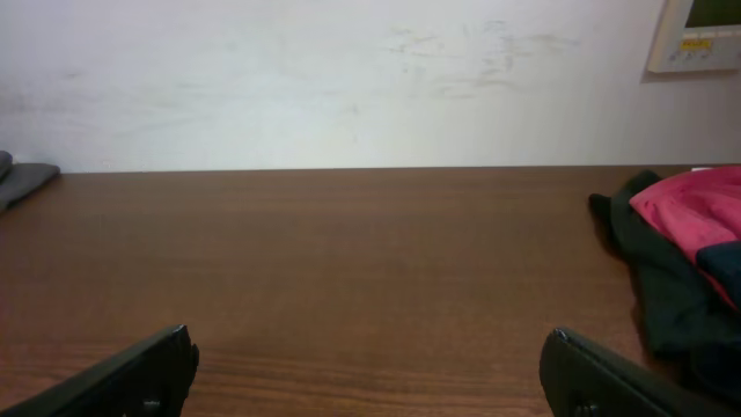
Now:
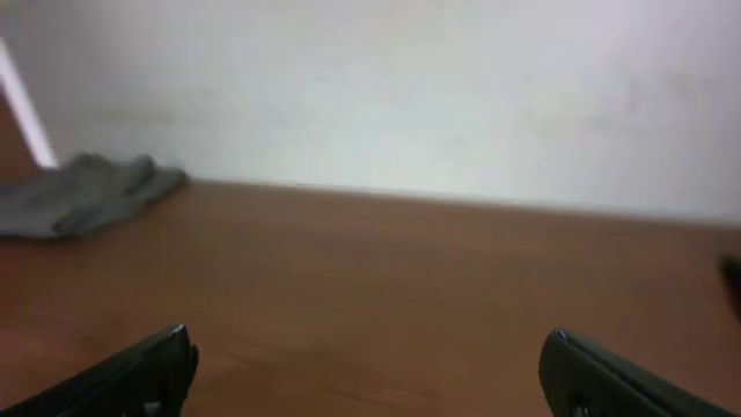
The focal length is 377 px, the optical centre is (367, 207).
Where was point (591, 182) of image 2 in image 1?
[481, 138]
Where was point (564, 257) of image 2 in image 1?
[461, 210]
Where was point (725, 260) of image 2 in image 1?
[590, 196]
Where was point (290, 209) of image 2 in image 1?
[186, 194]
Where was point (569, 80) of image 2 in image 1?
[452, 40]
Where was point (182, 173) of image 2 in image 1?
[50, 166]
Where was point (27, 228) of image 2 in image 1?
out of view
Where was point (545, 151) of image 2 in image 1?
[438, 111]
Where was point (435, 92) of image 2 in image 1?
[327, 58]
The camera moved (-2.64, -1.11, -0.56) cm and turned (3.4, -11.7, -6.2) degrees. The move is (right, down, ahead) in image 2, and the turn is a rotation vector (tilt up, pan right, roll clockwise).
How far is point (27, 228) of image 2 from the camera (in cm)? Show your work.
In image 1: out of view, so can't triangulate
Estimated depth: about 57.2 cm
